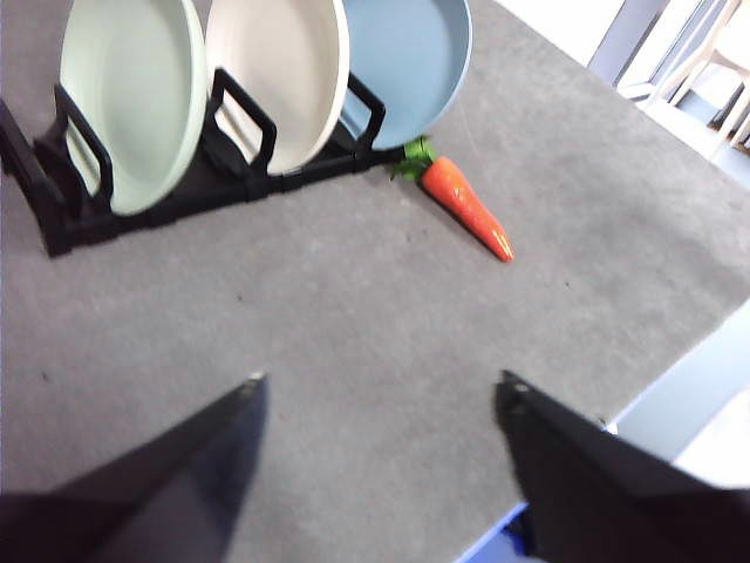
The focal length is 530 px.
**Operator question: is the plate rack seen at [74, 217] to the gripper's left in this view? Return JSON.**
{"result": true}

**By how much should the gripper move forward to bring its tips level with the plate rack seen at [74, 217]? Report lengths in m. Return JSON.**
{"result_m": 0.314}

